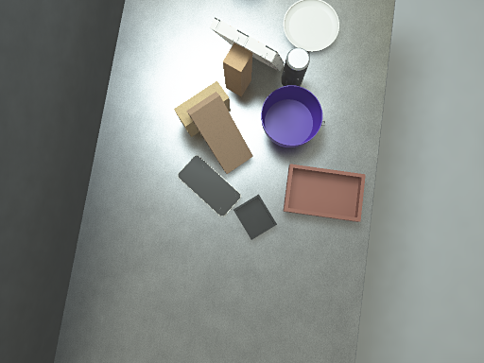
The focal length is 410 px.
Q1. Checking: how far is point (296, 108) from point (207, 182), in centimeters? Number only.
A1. 28.7

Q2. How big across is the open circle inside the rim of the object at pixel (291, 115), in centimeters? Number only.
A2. 13.9

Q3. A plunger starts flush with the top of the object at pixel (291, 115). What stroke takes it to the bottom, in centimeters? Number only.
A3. 6.6

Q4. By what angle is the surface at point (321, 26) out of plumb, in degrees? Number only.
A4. 90

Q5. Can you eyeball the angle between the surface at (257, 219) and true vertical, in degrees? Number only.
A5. 90

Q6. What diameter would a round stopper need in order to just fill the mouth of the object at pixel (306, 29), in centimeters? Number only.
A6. 13.7

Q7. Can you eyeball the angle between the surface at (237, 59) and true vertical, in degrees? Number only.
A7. 90

